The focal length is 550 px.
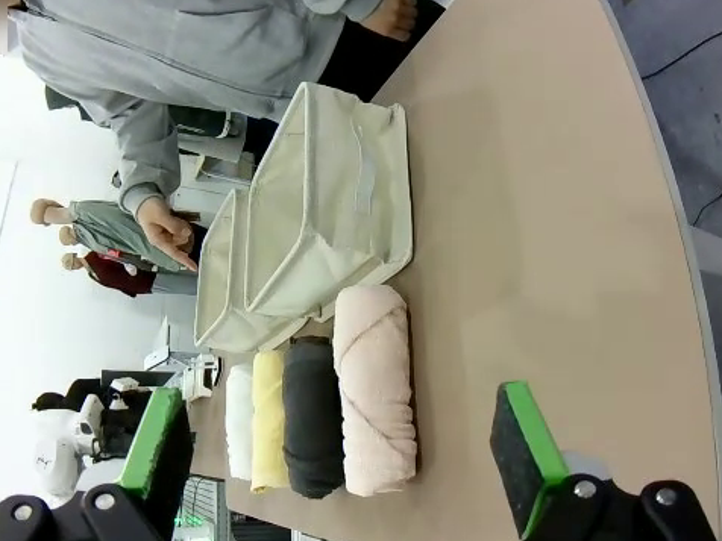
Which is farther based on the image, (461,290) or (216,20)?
(216,20)

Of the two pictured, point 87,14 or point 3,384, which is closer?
point 87,14

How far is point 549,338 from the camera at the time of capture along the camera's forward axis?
1.328 ft

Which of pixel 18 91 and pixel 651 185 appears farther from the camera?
pixel 18 91

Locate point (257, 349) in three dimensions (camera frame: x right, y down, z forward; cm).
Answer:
(-20.3, 15.5, 105.9)

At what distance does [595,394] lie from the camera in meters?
0.356

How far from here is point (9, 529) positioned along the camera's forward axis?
0.073 meters

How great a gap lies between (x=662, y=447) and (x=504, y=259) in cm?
21.9

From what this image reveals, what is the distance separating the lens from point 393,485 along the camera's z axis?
506 mm

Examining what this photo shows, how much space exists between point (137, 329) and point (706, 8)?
4901 millimetres

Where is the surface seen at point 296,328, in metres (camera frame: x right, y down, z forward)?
(-0.106, 0.095, 0.897)

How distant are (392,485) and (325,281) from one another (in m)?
0.246

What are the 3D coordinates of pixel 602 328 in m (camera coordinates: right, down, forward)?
(0.170, 0.041, 0.359)

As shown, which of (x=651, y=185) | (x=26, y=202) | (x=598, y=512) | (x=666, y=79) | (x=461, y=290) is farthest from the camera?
(x=26, y=202)

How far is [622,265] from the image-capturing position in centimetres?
35.2

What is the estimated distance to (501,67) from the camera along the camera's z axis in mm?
499

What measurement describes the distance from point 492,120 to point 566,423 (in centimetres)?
28.9

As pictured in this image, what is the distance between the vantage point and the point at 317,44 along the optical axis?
78.3cm

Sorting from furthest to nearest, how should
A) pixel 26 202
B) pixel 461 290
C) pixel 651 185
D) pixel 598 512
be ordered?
pixel 26 202 > pixel 461 290 > pixel 651 185 > pixel 598 512

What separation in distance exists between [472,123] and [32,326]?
4.940m

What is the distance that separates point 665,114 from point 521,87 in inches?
40.32

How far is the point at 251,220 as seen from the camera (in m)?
0.826

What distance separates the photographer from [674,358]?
30.2cm
